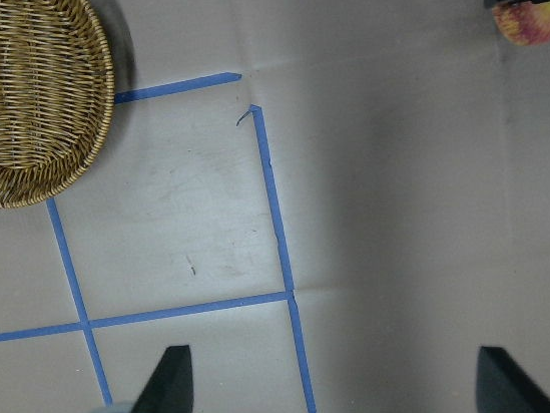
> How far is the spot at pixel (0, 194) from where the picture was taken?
About 472 millimeters.
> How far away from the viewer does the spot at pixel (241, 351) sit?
525 millimeters, roughly.
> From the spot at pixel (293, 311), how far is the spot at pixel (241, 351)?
I get 76 millimeters.
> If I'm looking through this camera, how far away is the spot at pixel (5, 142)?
Estimated at 485 millimeters.
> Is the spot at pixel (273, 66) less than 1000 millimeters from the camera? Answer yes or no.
Yes.
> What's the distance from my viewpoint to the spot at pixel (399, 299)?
It's 500 millimeters away.
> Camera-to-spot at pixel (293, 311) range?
511 millimeters or so.
